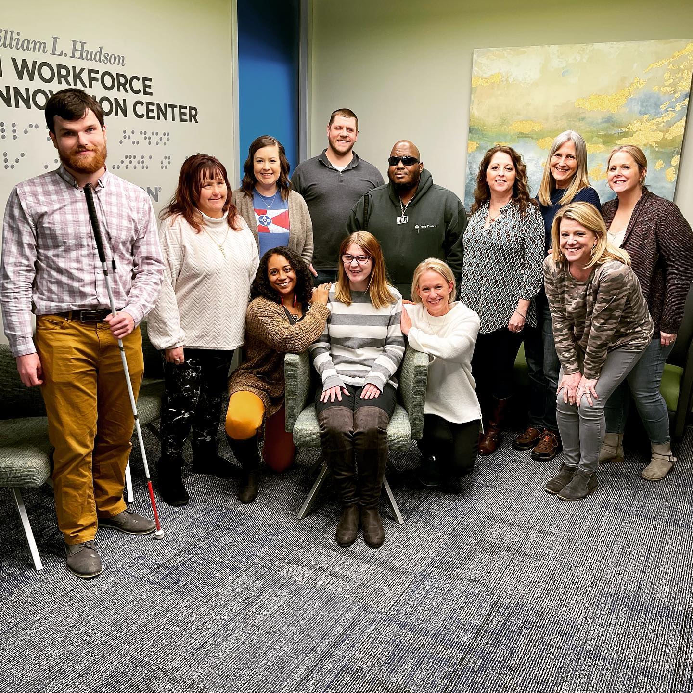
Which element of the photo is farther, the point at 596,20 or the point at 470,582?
the point at 596,20

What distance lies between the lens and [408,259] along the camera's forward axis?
347 cm

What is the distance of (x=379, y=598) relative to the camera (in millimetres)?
2270

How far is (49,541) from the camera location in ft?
8.48

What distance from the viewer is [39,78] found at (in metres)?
3.09

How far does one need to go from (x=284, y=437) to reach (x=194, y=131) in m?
2.11

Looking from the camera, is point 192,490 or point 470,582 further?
point 192,490

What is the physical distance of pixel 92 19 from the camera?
3318 millimetres

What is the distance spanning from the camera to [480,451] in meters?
3.50

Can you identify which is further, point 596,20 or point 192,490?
point 596,20

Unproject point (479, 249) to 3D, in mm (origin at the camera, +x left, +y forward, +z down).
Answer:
(-683, 3289, -500)

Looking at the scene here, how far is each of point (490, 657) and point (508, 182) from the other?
7.16 feet

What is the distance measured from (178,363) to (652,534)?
215 cm

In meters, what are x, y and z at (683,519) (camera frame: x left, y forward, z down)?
(-1.49, 2.84, 0.77)

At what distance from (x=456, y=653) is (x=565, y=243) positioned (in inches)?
66.8

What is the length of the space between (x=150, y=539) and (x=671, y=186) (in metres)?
3.77

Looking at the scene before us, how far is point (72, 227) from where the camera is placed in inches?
87.7

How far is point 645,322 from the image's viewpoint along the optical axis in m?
2.85

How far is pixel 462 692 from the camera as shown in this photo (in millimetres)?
1856

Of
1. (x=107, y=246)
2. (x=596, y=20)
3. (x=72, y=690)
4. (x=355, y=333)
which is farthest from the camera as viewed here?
(x=596, y=20)

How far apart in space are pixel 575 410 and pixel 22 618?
2.38 meters

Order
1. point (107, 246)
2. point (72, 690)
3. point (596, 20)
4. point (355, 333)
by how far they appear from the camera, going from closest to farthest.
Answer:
point (72, 690) → point (107, 246) → point (355, 333) → point (596, 20)

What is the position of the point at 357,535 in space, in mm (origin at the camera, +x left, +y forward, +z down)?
(-47, 2666, 786)
